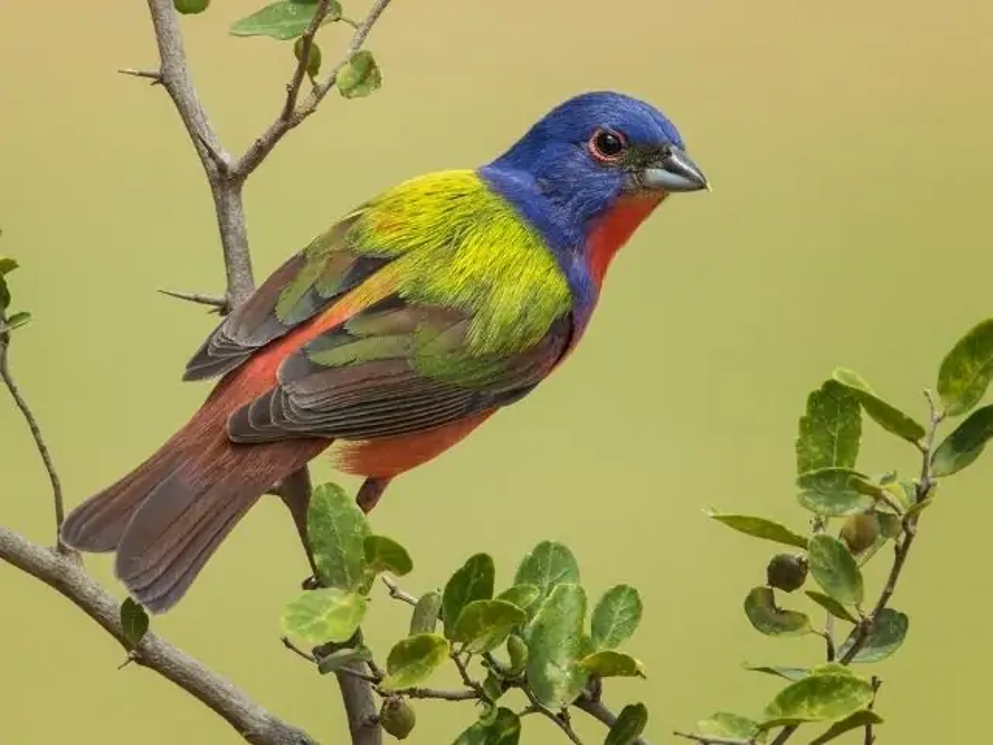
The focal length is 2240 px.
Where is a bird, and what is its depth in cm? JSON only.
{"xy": [396, 332], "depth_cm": 40.7}
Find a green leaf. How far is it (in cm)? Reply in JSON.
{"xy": [557, 646], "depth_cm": 31.4}
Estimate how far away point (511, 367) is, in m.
0.421
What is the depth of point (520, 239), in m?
0.432
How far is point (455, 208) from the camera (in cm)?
43.1
